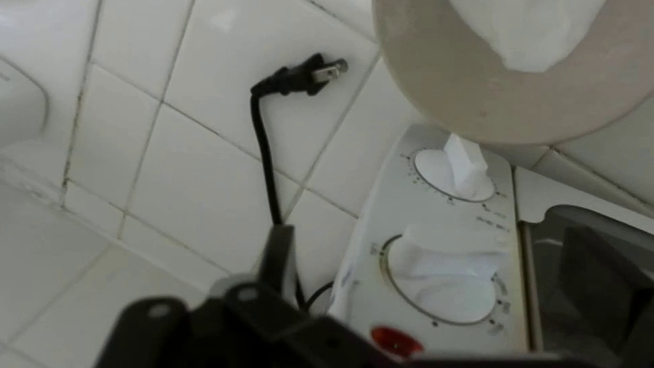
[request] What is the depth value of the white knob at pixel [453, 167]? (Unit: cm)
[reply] 22.6 cm.
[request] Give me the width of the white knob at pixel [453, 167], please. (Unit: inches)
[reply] 1.0 in.
